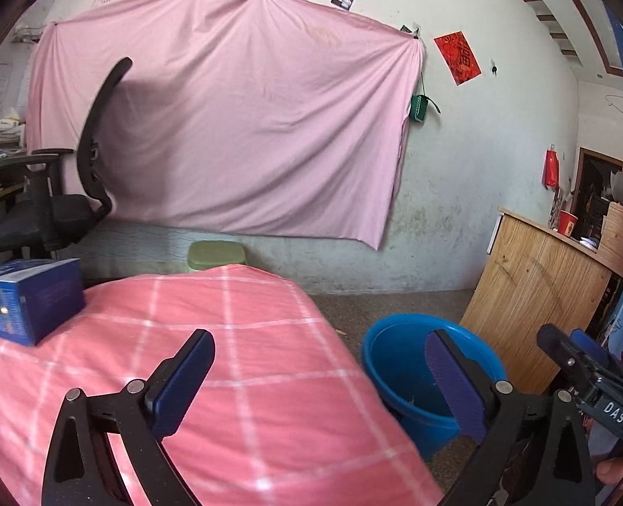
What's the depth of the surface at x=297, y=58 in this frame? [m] 0.818 m
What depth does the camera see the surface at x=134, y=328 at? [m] 0.227 m
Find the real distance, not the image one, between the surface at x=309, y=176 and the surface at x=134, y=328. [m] 0.905 m
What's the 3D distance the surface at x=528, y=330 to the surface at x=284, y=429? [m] 0.664 m
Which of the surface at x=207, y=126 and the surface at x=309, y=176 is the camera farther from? The surface at x=309, y=176
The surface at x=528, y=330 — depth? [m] 0.466 m
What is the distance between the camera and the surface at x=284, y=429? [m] 0.160 m
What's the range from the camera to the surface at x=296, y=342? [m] 0.269 m
